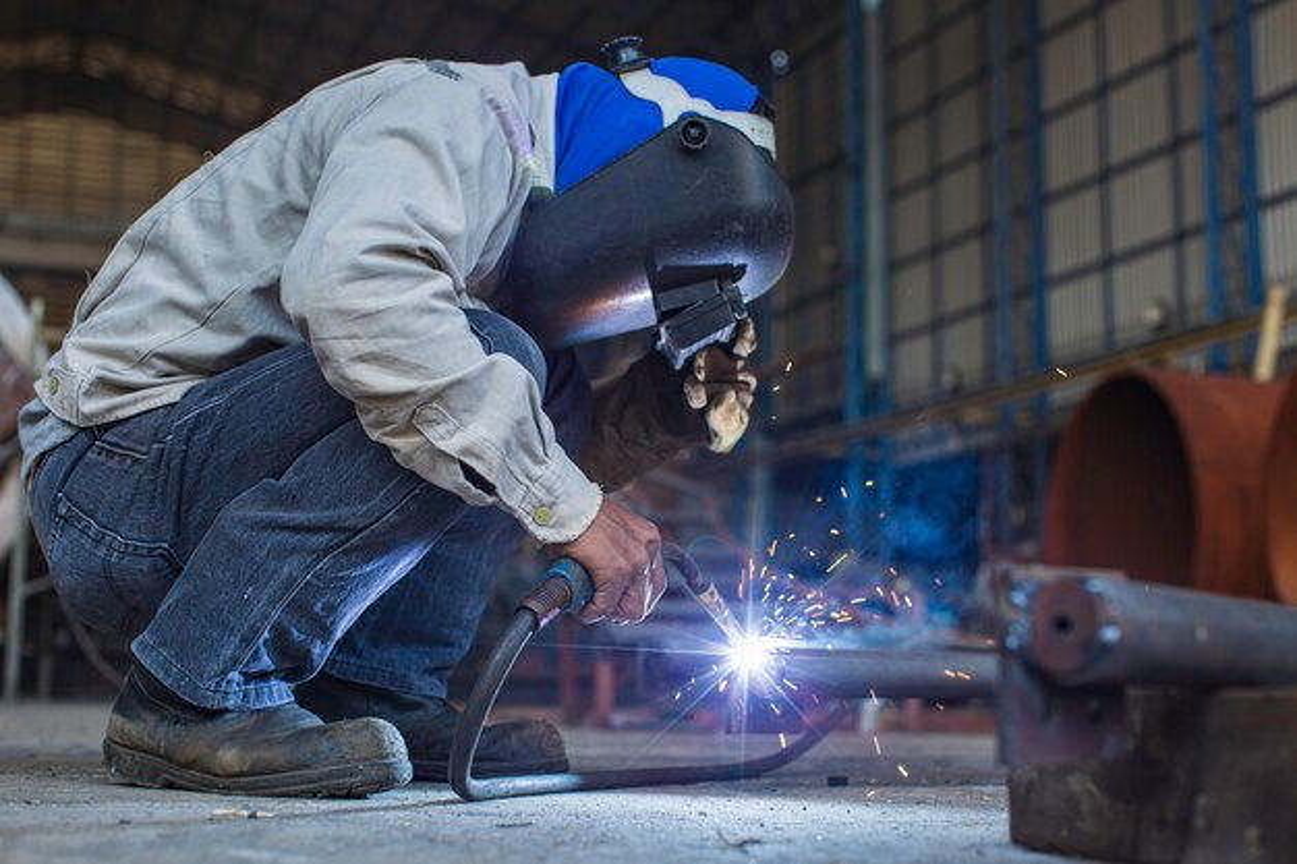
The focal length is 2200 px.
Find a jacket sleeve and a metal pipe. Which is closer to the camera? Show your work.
Jacket sleeve: pixel (413, 305), depth ≈ 210.7 cm
Metal pipe: pixel (889, 672), depth ≈ 262.5 cm
Compare the depths: 210.7 < 262.5
Answer: jacket sleeve
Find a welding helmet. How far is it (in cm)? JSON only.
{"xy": [653, 208], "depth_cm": 237.2}
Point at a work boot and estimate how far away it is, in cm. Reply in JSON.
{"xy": [247, 746], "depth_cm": 221.1}
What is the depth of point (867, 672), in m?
2.591
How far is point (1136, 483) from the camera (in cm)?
338.7
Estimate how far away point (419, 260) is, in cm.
214.0
